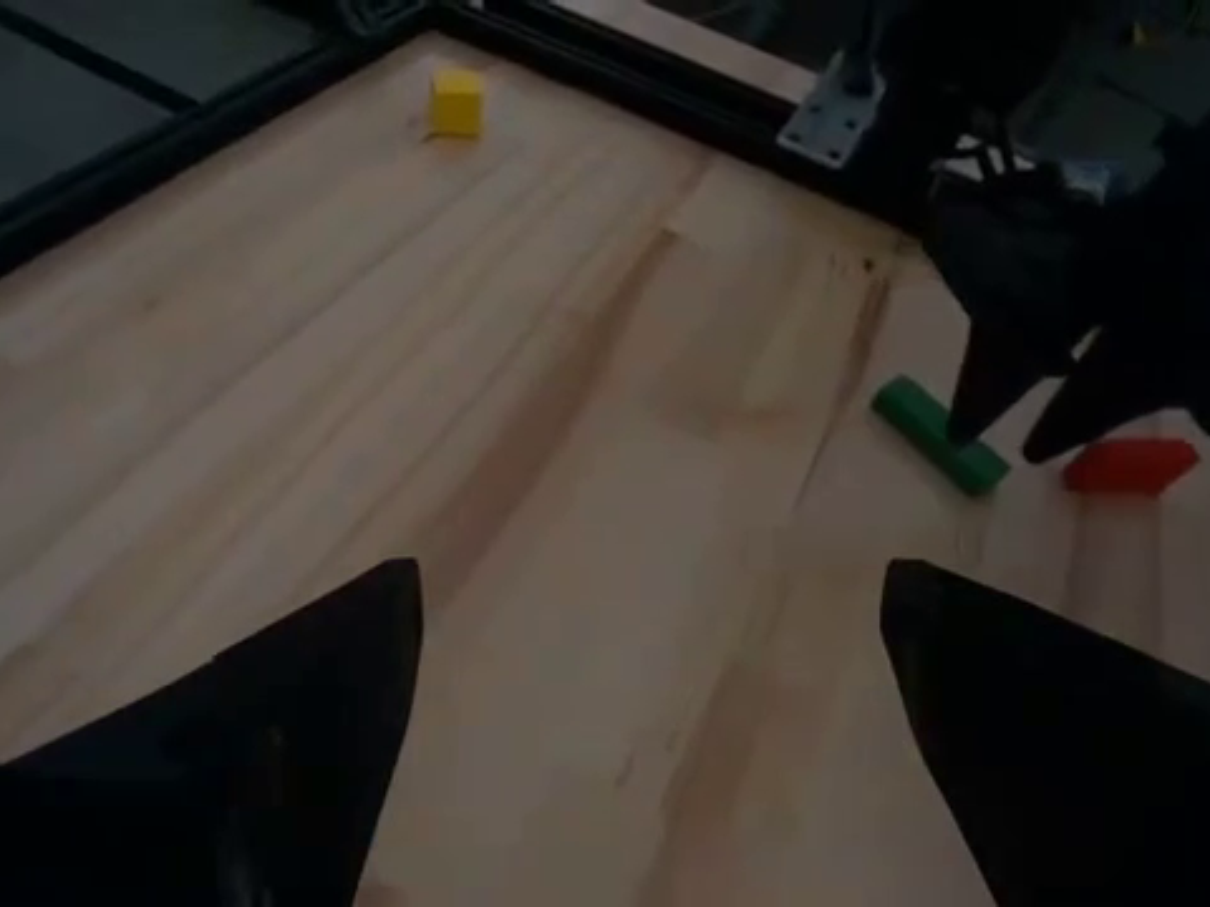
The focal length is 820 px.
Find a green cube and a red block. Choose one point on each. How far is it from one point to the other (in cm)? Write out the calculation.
Green cube: at (908, 406), depth ≈ 43.8 cm
Red block: at (1130, 464), depth ≈ 42.9 cm
Gap in the image plane ≈ 12.0 cm
Depth gap = 43.8 − 42.9 = 0.9 cm
Straight-line distance = √(gap in the image plane² + depth gap²) = √(12.0² + 0.9²) = 12.0 cm
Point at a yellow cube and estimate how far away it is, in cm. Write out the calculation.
Location: (460, 84)
Edge pixels: (457, 69), (457, 134)
Size in pixels = 134 − 69 = 65 px
True size ≈ 4.1 cm
Distance from the camera = focal length × true size ÷ size in pixels = 820 × 4.1 ÷ 65 = 51.7 cm
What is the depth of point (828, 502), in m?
0.403
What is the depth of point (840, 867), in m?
0.294
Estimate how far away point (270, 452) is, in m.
0.359
